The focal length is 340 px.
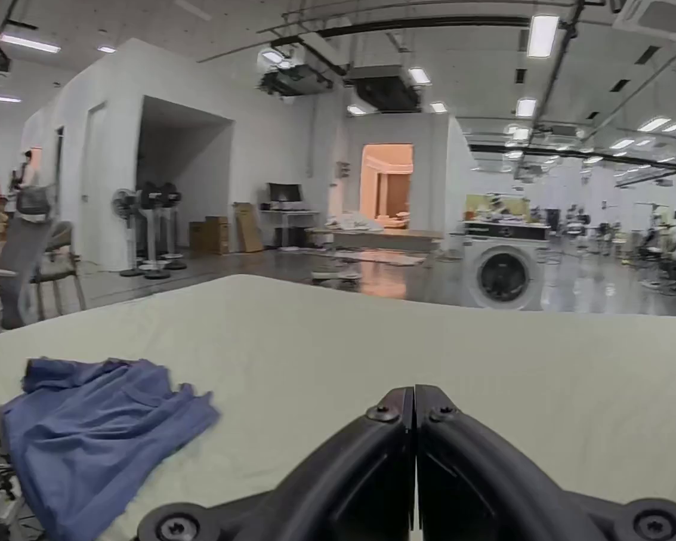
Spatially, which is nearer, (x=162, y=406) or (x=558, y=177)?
(x=162, y=406)

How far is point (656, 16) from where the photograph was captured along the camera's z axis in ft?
5.502

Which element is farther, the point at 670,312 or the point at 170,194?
the point at 170,194

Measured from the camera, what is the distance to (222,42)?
24.147ft

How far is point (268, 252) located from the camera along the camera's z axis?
20.274 ft

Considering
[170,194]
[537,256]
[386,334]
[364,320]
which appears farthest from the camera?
[170,194]

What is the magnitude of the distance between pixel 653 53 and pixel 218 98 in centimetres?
937.9

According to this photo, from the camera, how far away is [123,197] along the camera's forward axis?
151.52 inches

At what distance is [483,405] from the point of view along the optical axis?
1.731 feet

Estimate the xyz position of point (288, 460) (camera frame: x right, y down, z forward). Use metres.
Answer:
(-0.080, 0.259, 0.425)

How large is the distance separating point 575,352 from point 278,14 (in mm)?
8386

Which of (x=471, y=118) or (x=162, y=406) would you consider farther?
(x=471, y=118)

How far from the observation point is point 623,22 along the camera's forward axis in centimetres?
206.8

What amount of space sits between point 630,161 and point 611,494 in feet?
28.388

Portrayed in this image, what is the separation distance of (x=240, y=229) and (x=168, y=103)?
97.46 inches

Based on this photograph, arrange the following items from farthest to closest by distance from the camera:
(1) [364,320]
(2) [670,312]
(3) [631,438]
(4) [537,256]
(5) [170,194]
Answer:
(5) [170,194]
(2) [670,312]
(4) [537,256]
(1) [364,320]
(3) [631,438]

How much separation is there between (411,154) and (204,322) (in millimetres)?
6993

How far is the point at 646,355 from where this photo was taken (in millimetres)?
581

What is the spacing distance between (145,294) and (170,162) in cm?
415.0

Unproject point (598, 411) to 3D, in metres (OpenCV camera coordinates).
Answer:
(0.433, 0.263, 0.436)

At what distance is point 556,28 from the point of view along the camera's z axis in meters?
3.042

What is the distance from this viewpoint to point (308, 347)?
0.800 meters

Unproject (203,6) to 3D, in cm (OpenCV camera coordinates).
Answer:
(-344.5, -564.4, 581.8)
